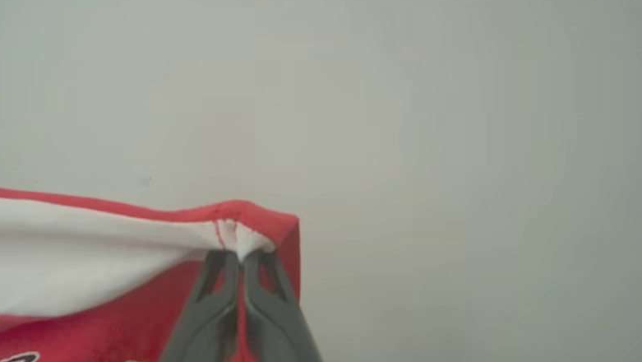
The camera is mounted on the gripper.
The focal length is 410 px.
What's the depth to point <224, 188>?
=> Seen from the camera, point <224, 188> lies at a depth of 51.4 cm.
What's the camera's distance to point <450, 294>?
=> The estimated depth of point <450, 294> from the camera is 48.0 cm.
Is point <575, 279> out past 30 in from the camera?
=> no
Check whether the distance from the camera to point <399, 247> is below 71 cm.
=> yes
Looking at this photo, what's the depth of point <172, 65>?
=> The z-distance from the camera to point <172, 65> is 49.6 cm.
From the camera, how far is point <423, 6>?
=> In camera coordinates, point <423, 6> has a depth of 40.1 cm.
